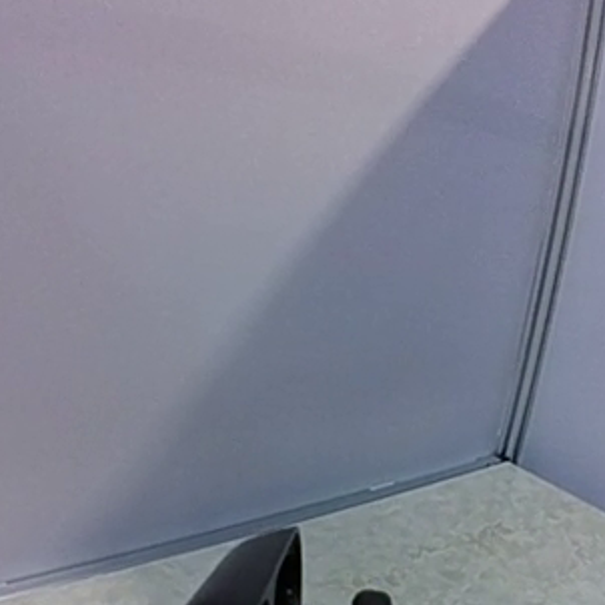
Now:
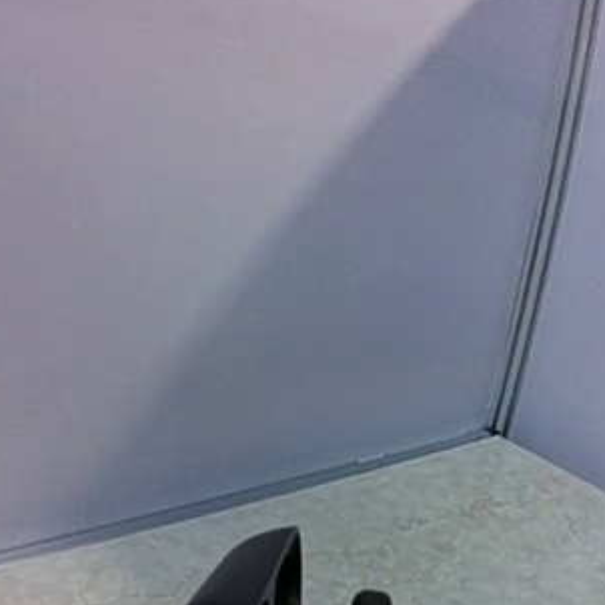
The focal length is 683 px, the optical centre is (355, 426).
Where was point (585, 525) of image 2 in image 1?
[593, 551]
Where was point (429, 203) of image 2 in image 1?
[437, 234]
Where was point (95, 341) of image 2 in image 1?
[110, 376]
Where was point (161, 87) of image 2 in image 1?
[172, 127]
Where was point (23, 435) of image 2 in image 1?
[40, 467]
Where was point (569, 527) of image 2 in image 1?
[577, 553]
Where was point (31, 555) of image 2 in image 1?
[48, 584]
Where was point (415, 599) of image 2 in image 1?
out of view
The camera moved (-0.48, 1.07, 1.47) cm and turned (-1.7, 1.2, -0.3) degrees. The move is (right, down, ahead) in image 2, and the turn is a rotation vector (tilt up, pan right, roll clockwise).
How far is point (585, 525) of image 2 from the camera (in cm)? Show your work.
Match in image 1: (593, 551)
Lens distortion: too large to triangulate
Depth by eye: about 81.2 cm
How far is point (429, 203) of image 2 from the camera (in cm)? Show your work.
Match in image 1: (437, 234)
Lens distortion: too large to triangulate
Depth by eye: about 80.4 cm
